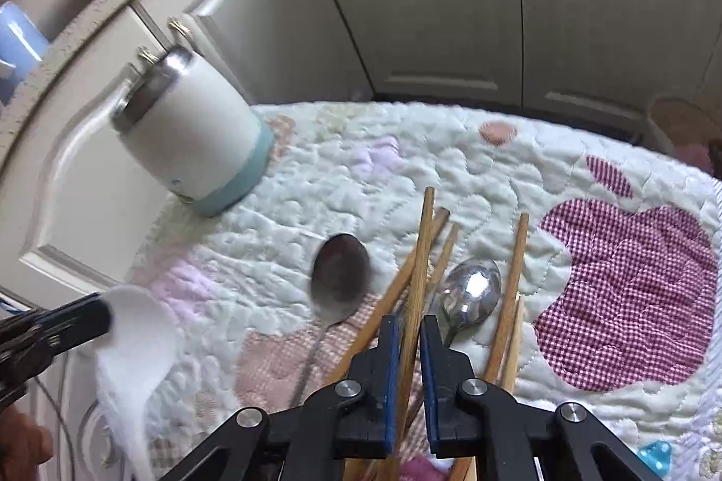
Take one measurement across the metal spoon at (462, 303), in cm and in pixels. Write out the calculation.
Actual size ~ 3.0 cm
Edge pixels: (441, 303), (497, 303)
Apparent size = 497 - 441 = 56 px
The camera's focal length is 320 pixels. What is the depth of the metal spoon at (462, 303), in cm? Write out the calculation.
Distance from the camera = focal length * actual size / apparent size = 320 * 3.0 / 56 = 17.1 cm
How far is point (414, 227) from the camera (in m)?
0.19
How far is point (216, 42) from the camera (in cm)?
40.9
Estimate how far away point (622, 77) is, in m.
0.54
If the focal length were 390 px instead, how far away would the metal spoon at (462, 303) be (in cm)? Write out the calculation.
Distance from the camera = focal length * actual size / apparent size = 390 * 3.0 / 56 = 20.9 cm
